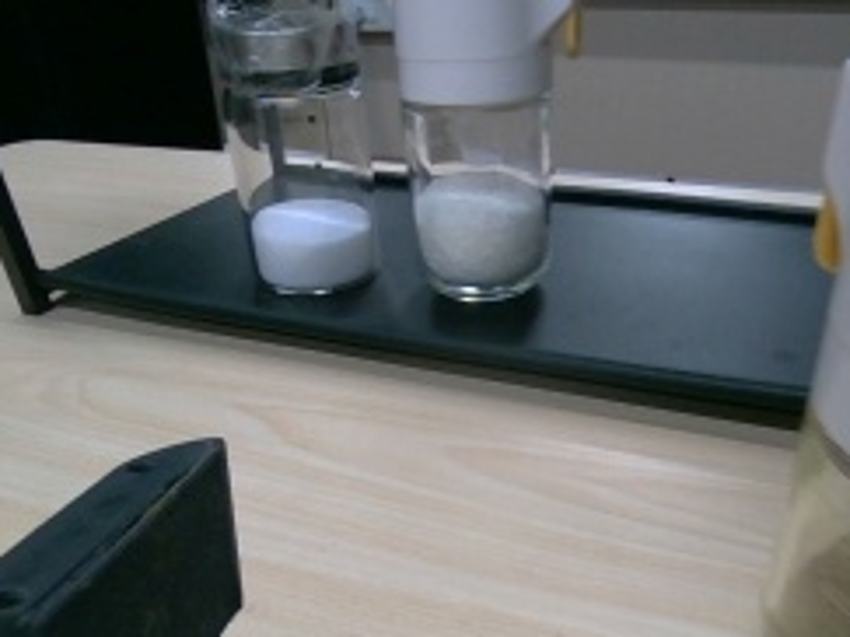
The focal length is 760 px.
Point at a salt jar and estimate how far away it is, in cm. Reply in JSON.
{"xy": [281, 43], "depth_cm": 28.2}
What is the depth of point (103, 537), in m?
0.070
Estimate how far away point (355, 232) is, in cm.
33.3
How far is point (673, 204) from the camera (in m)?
0.425
